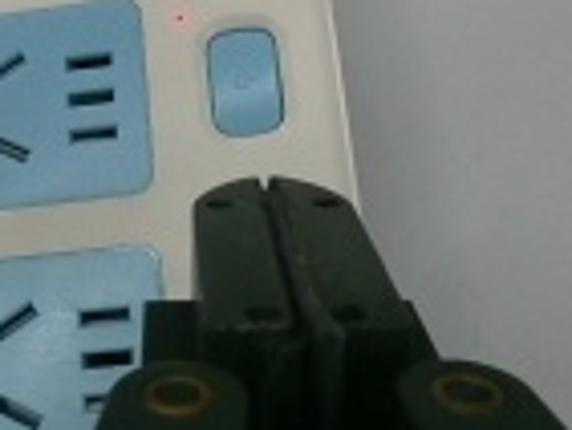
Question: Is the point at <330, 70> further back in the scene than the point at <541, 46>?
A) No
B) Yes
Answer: A) No

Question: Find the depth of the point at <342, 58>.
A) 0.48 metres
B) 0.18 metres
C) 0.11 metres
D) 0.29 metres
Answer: B) 0.18 metres

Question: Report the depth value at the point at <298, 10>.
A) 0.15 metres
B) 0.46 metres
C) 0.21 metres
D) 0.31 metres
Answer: A) 0.15 metres

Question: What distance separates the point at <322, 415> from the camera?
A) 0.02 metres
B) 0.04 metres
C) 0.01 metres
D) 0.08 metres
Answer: D) 0.08 metres

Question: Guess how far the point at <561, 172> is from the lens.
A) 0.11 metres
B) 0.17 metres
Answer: B) 0.17 metres

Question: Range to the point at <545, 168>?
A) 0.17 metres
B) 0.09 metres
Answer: A) 0.17 metres

